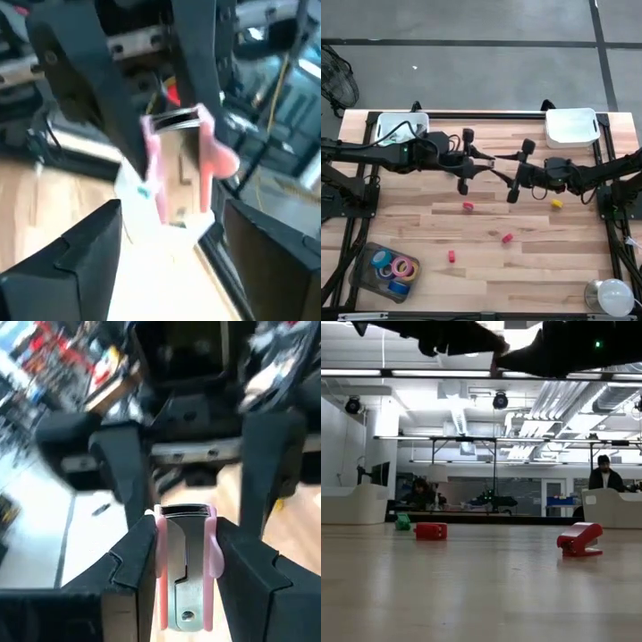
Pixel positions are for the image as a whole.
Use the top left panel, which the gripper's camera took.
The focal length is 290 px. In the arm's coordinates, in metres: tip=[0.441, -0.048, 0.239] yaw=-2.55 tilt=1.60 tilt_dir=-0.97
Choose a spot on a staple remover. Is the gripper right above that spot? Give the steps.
Staple remover: at (181, 165)
Going straight down, the gripper lands at: (178, 209)
Offset right in the picture ~ -0.009 m
Offset up in the picture ~ -0.011 m, after correcting for the viewing angle (in raw pixels, the point is above the landing spot)
Picture right, in the arm's axes = (cos(yaw), sin(yaw)) = (cos(-2.55), sin(-2.55)) = (-0.830, -0.558)
Picture up, in the arm's axes = (-sin(yaw), cos(yaw)) = (0.558, -0.830)
Move = offset right * picture right + offset up * picture up = -0.009 * (-0.830, -0.558) + (-0.011) * (0.558, -0.830) = (0.001, 0.014) m
Goal = tip + move = (0.441, -0.048) + (0.001, 0.014) = (0.442, -0.034) m
Distance to move = sqrt(0.001**2 + 0.014**2) = 0.014 m
Lined up (within 0.02 m)? 0.014 < 0.02, so yes
